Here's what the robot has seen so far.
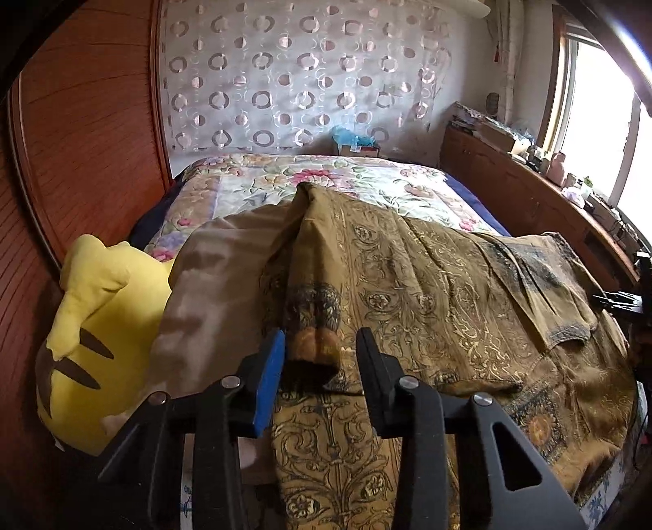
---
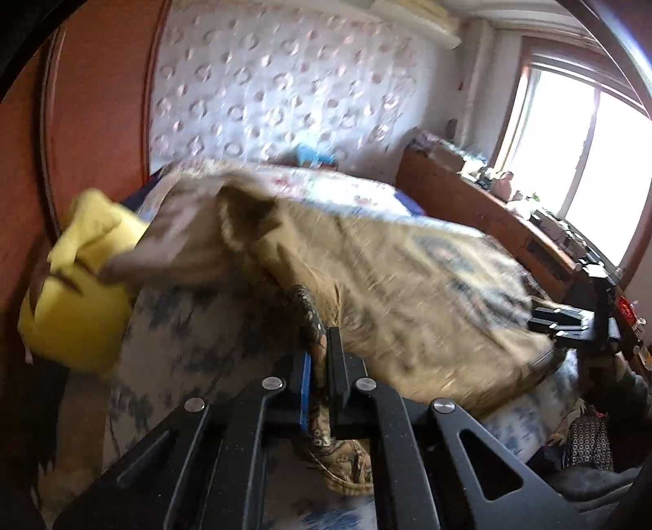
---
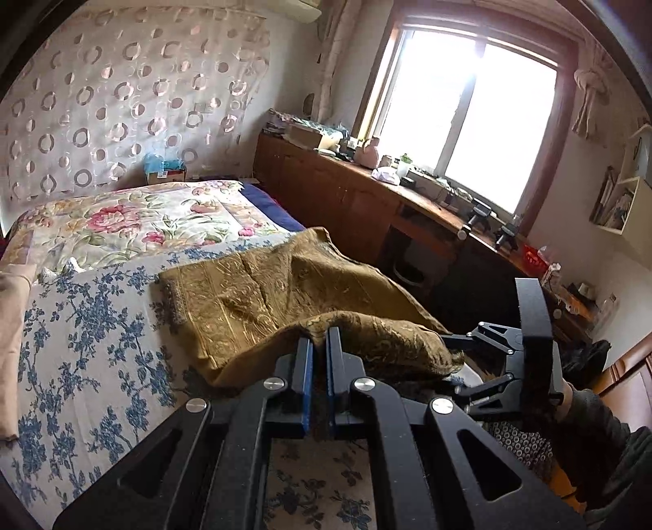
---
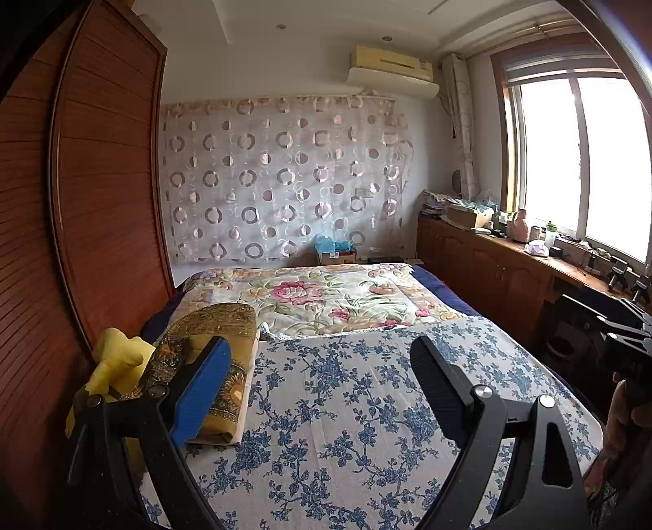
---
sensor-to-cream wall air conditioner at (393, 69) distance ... 148.6 centimeters
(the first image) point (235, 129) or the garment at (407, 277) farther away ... Point (235, 129)
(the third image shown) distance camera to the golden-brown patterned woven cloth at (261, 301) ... 29.3 centimeters
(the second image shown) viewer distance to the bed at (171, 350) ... 15.2 centimeters
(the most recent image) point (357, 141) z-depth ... 187.0 centimeters
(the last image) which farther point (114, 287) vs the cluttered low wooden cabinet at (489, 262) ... The cluttered low wooden cabinet at (489, 262)
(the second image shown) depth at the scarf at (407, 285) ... 27.1 centimeters
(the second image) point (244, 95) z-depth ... 146.7 centimeters
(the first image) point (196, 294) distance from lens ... 16.4 centimeters
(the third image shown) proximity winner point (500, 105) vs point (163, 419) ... Point (163, 419)
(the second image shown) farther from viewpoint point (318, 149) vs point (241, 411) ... Point (318, 149)
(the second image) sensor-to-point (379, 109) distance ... 175.6 centimeters
